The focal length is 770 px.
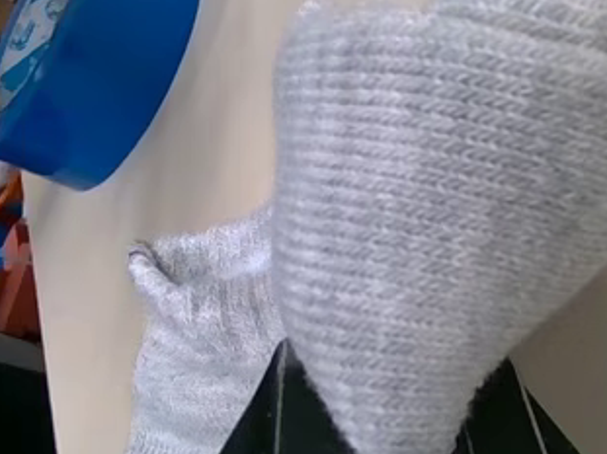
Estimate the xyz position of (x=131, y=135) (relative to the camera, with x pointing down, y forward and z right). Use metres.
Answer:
(-0.036, 0.305, -0.068)

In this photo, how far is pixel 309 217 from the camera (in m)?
0.064

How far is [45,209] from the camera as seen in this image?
0.374 metres

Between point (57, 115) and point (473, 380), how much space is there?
0.836 feet

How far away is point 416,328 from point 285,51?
28 mm

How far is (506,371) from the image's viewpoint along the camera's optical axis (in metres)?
0.070

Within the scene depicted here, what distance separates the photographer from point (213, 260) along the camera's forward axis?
0.134 m

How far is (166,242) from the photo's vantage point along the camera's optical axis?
0.146 meters

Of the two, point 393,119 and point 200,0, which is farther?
point 200,0

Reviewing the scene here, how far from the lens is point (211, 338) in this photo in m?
0.127

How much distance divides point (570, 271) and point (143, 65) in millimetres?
250

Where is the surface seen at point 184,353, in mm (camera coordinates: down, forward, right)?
(22, 133, -21)

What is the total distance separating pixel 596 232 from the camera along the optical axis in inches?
2.45

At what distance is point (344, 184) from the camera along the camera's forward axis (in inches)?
2.42

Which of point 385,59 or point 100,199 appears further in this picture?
point 100,199

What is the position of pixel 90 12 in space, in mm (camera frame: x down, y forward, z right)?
(-77, 276, -76)

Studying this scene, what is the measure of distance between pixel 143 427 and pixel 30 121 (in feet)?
0.598

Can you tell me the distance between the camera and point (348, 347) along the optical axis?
61mm

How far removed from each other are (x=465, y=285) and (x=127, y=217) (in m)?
0.243

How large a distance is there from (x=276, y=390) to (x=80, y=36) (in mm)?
238
